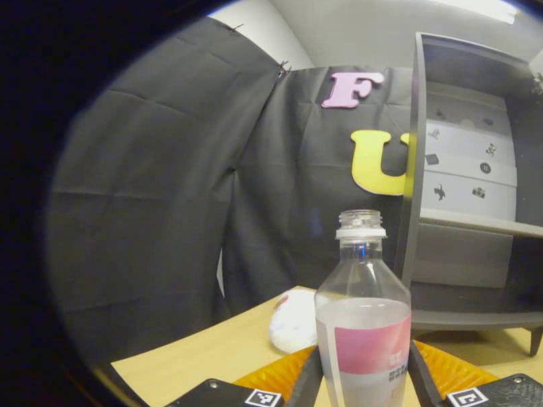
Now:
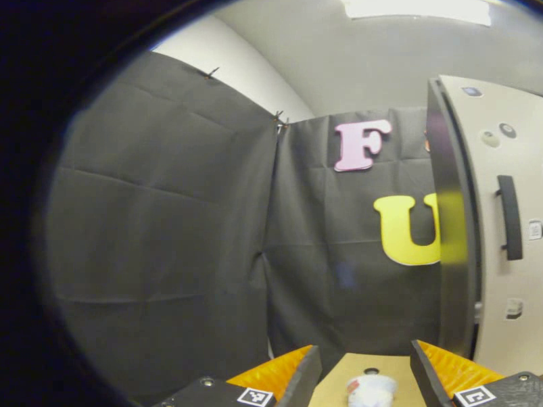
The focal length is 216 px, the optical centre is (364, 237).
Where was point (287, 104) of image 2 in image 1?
[293, 56]
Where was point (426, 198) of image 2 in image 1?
[403, 136]
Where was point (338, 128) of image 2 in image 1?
[334, 75]
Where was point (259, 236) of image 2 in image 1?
[236, 157]
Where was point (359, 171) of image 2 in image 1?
[344, 109]
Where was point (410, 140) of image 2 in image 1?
[398, 91]
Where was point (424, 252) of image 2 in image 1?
[391, 182]
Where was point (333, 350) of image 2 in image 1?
[281, 276]
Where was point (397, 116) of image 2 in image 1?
[392, 73]
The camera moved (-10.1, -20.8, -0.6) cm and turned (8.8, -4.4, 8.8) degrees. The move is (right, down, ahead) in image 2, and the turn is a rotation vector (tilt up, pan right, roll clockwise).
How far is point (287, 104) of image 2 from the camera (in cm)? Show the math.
Same point in image 1: (293, 56)
Lens distortion: too large to triangulate
Estimated depth ≈ 199.8 cm
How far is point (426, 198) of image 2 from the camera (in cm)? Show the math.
Same point in image 1: (403, 136)
Lens distortion: too large to triangulate
Estimated depth ≈ 92.3 cm
